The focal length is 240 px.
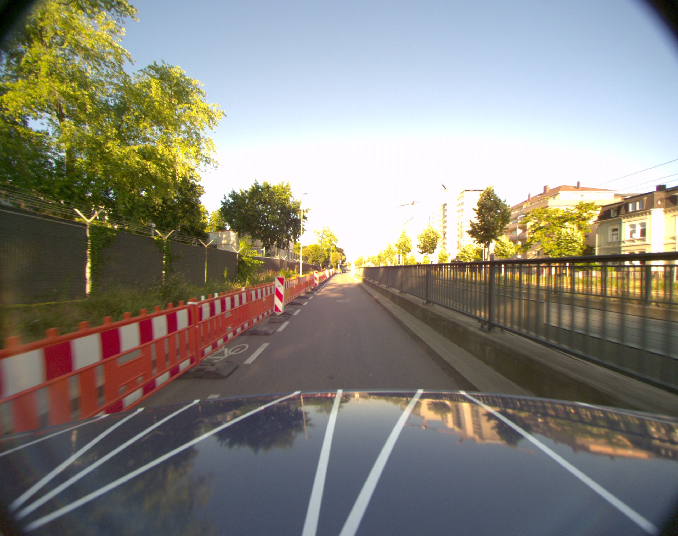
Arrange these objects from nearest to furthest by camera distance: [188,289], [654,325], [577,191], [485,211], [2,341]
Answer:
[2,341], [654,325], [188,289], [485,211], [577,191]

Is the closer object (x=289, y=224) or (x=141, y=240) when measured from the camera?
(x=141, y=240)

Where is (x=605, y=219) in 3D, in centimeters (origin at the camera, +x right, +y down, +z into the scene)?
(4274, -814, 3835)

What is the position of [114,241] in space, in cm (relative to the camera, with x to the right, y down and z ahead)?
(-626, -81, 661)

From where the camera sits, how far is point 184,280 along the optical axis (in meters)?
9.47

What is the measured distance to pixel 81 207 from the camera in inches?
650

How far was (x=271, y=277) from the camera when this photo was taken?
1763 centimetres

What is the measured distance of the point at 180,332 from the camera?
3259 mm

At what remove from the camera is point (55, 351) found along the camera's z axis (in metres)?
3.99

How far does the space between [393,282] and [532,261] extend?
57542mm

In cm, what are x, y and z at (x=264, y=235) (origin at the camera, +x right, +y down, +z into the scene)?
(-1327, -619, 4165)

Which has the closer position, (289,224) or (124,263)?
(124,263)

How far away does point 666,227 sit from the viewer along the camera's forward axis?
31.1 meters

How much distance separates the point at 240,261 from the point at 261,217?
25932mm

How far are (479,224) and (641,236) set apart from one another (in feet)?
124

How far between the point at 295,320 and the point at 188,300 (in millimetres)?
3630

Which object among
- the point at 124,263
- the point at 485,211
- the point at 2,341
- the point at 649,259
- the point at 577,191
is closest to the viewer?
the point at 2,341

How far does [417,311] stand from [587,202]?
52.3 metres

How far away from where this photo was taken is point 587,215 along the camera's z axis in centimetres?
4063

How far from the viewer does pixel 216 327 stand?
425 cm

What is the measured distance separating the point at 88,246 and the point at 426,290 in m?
8.44

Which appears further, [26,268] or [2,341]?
[26,268]

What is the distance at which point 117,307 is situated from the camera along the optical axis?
583 cm
